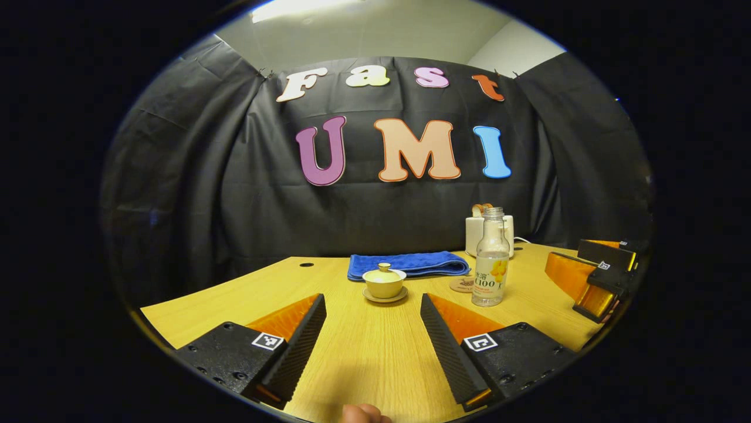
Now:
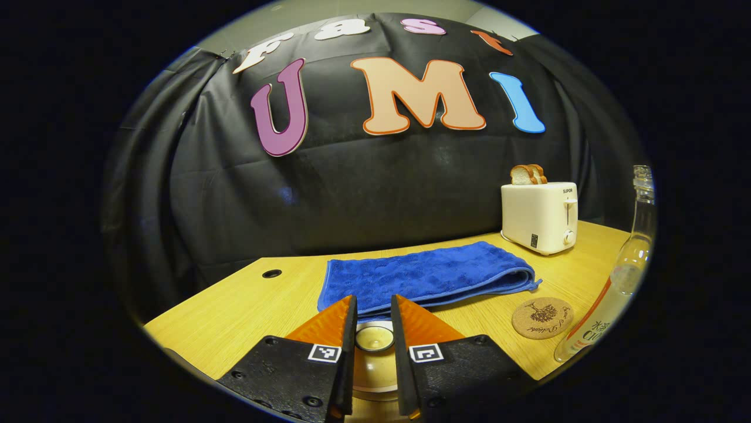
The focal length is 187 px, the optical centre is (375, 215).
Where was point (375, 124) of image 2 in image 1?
[386, 174]
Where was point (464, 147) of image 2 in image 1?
[443, 190]
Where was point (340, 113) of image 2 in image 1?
[365, 161]
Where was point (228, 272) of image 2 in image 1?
[261, 265]
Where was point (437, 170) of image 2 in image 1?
[422, 206]
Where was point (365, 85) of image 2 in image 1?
[382, 143]
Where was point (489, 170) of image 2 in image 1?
[459, 206]
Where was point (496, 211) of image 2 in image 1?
[462, 234]
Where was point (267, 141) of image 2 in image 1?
[309, 172]
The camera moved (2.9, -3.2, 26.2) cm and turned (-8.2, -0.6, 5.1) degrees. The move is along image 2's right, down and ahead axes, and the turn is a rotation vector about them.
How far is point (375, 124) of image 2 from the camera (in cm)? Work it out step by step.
Same point in image 1: (386, 174)
Lens distortion: too large to triangulate
Depth by eye ≈ 40.7 cm
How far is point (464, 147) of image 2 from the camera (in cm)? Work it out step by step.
Same point in image 1: (443, 190)
Lens distortion: too large to triangulate
Depth by eye ≈ 42.7 cm
